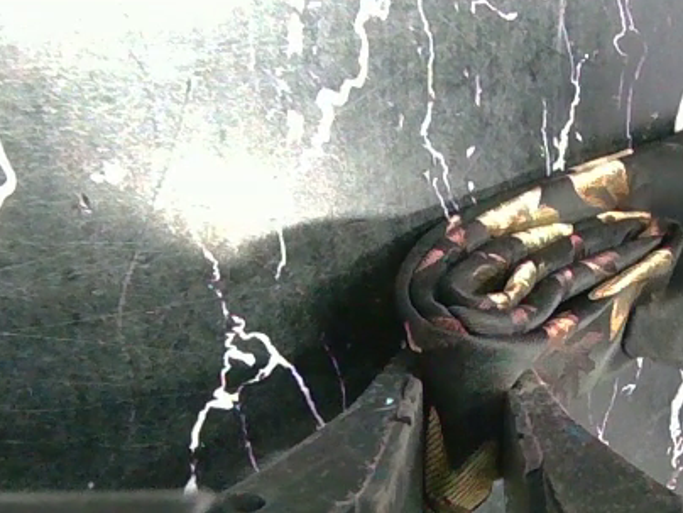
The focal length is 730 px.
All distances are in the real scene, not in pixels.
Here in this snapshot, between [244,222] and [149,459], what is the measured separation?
4.4 centimetres

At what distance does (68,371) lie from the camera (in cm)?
12.2

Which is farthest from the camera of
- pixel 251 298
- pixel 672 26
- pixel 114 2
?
pixel 672 26

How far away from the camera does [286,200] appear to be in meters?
0.136

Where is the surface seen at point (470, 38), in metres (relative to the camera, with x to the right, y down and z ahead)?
(0.027, -0.045, 0.150)

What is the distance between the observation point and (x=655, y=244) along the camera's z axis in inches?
6.42

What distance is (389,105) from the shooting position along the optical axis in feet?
0.471

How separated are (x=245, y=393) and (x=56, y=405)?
3.2 cm

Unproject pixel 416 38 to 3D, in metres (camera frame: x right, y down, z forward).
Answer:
(0.015, -0.042, 0.143)

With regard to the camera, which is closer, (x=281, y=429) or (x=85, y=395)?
(x=85, y=395)

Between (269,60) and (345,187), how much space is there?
0.090 ft

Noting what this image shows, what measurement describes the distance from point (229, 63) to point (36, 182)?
34mm

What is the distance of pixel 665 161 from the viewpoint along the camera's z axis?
0.598ft

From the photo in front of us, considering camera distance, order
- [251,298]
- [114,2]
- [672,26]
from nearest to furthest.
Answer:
[114,2] → [251,298] → [672,26]

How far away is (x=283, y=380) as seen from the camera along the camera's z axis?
144 mm

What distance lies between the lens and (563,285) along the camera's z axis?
0.141 metres

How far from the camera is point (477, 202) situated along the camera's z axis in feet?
0.532

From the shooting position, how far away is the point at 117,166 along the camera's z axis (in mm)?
119

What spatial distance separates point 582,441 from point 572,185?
90 millimetres

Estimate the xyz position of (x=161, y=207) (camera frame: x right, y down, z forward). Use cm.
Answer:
(-2.8, -0.8, 12.4)

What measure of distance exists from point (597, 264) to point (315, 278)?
0.059 meters

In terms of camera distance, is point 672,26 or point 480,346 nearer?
point 480,346
